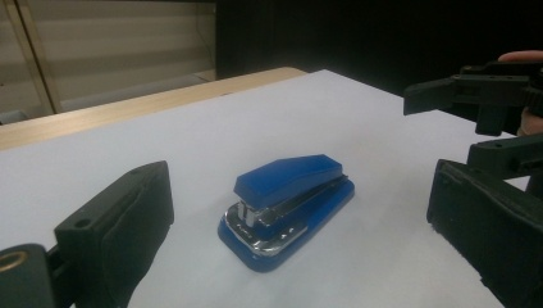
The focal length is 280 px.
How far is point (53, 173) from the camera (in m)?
0.248
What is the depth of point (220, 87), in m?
0.517
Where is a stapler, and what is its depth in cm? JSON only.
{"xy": [292, 193], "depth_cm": 20.3}
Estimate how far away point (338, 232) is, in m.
0.233
